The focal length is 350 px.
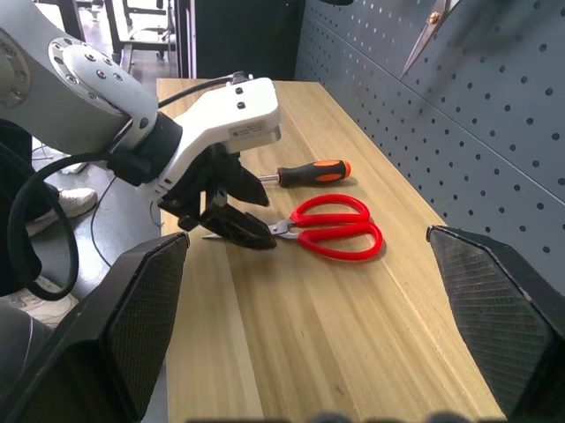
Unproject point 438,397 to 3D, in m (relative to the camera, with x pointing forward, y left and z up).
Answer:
(0.231, -0.106, -0.124)

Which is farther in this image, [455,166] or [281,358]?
[455,166]

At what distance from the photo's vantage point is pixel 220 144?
23.2 cm

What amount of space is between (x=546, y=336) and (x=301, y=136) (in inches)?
17.20

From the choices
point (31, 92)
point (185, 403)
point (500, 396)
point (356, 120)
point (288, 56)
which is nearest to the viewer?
point (500, 396)

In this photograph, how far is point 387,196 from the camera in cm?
39.5

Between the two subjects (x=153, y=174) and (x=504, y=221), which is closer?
(x=153, y=174)

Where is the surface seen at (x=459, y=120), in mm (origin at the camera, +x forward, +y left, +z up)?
(337, -176, 90)

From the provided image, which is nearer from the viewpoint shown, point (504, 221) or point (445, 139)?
point (504, 221)

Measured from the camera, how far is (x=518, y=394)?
2.59 inches

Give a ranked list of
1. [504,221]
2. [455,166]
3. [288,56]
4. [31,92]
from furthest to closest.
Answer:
1. [288,56]
2. [455,166]
3. [504,221]
4. [31,92]

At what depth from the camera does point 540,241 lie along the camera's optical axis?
0.890ft

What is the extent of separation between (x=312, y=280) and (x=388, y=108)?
271 mm

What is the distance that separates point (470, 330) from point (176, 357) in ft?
0.653

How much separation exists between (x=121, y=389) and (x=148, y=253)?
0.095ft

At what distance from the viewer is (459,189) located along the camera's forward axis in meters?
0.345

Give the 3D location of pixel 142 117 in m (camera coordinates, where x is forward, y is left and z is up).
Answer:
(0.215, 0.085, 0.059)

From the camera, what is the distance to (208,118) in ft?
0.740

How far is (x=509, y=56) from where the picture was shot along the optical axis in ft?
0.917

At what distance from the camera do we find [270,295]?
0.276m

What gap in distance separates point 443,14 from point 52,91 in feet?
1.015

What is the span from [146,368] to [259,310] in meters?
0.196

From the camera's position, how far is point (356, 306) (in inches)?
10.91
